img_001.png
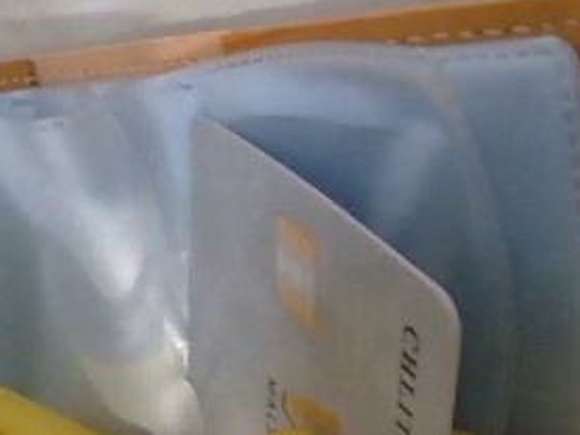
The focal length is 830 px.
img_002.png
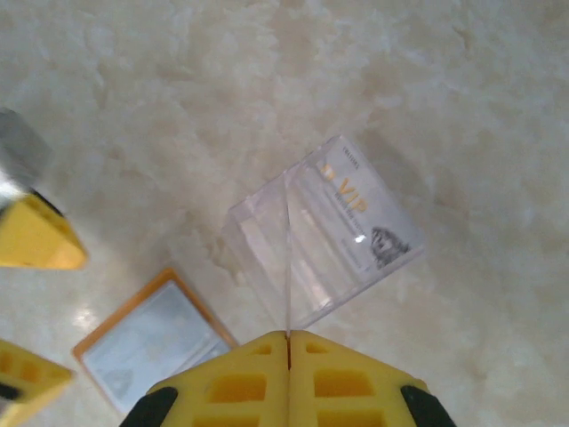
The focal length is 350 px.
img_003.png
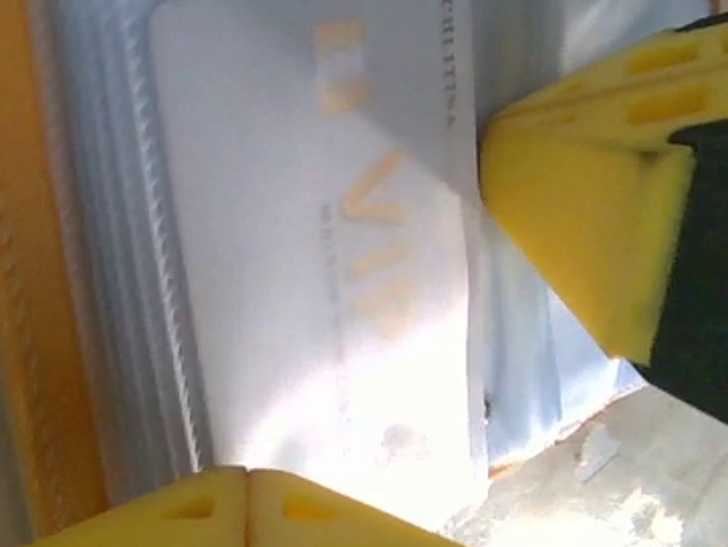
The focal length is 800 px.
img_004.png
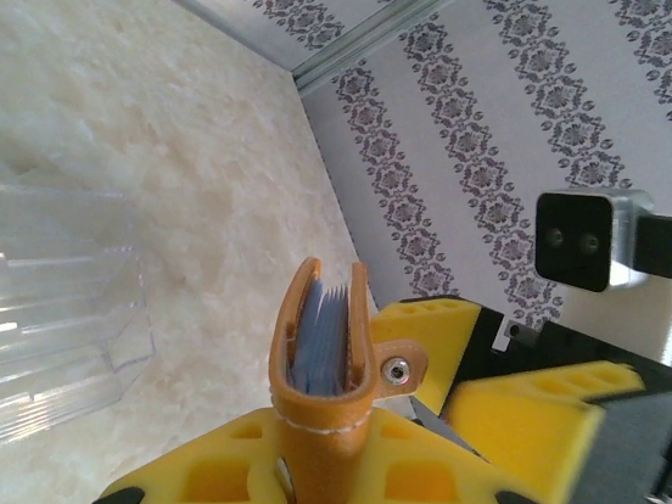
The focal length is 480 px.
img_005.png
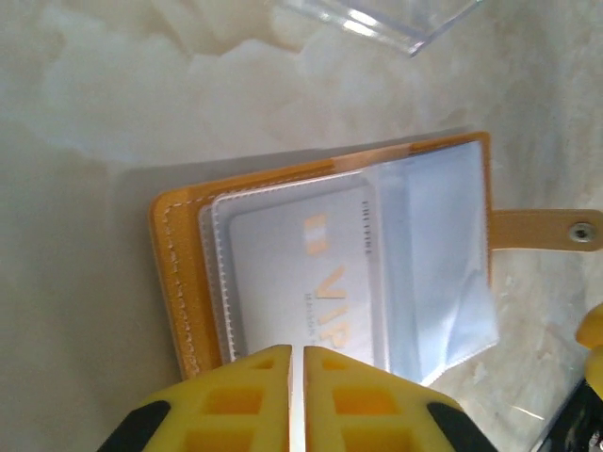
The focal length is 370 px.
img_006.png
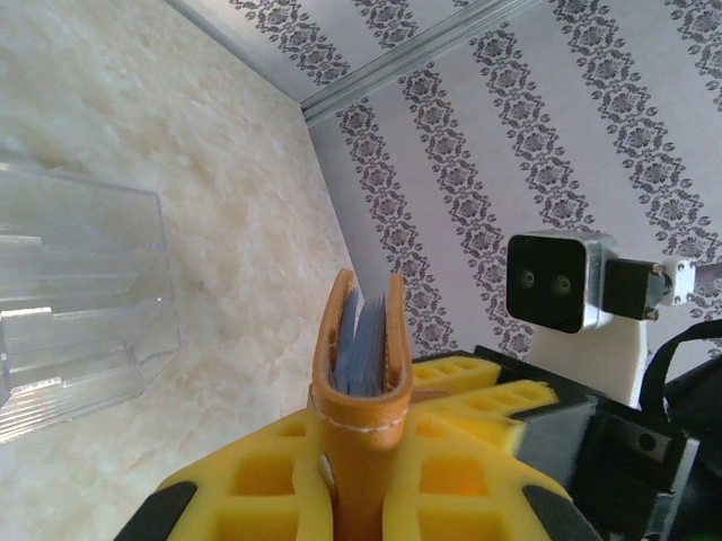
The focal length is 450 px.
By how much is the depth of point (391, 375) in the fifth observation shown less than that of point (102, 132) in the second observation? 26 cm
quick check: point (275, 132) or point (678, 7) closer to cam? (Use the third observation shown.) Point (275, 132)
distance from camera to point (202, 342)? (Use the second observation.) 28 cm
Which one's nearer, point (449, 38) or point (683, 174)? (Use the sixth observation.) Point (683, 174)
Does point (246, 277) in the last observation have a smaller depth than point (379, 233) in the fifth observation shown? No
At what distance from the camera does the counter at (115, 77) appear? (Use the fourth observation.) 42 cm
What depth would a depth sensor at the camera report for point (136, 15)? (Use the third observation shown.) 8 cm
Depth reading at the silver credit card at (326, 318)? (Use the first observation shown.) 9 cm
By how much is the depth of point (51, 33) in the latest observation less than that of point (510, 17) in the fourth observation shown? 38 cm
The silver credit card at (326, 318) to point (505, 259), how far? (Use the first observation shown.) 2 cm
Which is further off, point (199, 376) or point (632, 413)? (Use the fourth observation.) Point (199, 376)
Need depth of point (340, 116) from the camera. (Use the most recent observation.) 85 cm
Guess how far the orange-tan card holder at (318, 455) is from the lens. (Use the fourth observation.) 6 cm
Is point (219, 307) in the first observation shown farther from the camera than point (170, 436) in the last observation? No
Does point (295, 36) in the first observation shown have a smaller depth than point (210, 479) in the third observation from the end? No
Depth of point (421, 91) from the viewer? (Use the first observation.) 8 cm
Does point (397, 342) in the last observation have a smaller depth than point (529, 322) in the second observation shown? Yes
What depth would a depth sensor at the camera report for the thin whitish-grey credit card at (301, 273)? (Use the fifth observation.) 10 cm
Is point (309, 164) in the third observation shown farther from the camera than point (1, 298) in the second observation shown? No
